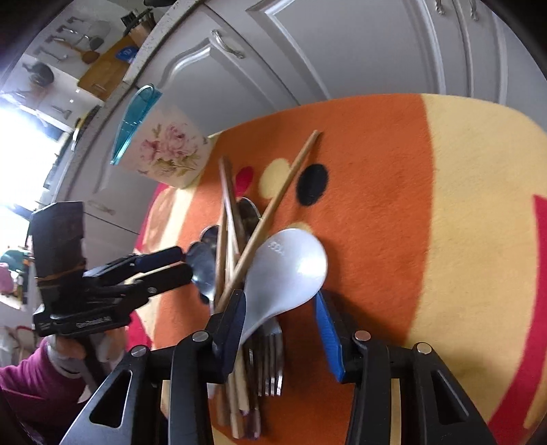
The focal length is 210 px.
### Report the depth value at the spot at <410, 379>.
Somewhere near 5.3 centimetres.

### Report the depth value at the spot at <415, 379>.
Somewhere near 4.9 centimetres.

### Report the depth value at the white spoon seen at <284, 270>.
Somewhere near 13.6 centimetres.

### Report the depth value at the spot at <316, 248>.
Somewhere near 13.2 centimetres.

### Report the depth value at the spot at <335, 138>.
Somewhere near 15.5 centimetres.

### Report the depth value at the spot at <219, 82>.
Somewhere near 45.0 centimetres.

